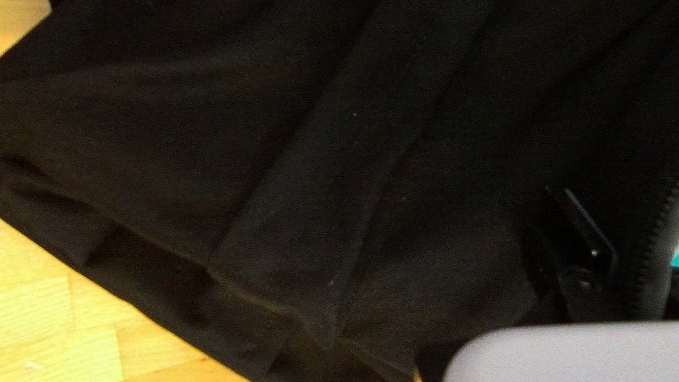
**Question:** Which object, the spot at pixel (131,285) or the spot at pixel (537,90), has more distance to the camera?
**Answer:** My answer is the spot at pixel (131,285).

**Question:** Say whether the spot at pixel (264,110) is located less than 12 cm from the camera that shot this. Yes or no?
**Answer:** no

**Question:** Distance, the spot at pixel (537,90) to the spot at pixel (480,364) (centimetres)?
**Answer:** approx 12.0 cm

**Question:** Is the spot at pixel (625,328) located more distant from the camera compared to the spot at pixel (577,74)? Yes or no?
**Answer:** no

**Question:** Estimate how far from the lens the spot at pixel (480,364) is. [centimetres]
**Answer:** Its depth is about 7.5 cm.

